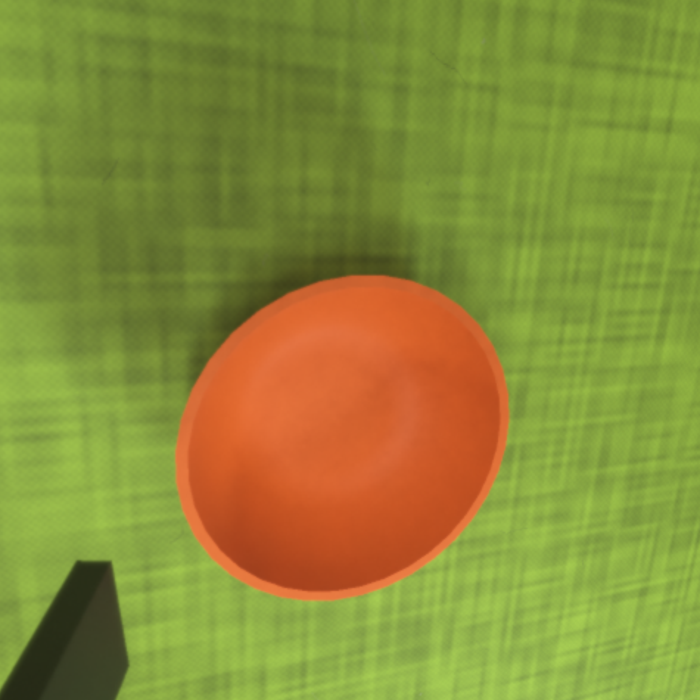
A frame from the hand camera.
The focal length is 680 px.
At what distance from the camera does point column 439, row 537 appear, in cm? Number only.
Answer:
20.6
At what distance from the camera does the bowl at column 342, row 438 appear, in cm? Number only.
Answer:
21.2
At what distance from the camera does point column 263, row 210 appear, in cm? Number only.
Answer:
18.8
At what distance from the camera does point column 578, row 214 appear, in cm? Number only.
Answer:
22.2
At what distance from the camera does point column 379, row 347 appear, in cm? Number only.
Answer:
20.6
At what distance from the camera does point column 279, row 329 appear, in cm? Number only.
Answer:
18.6
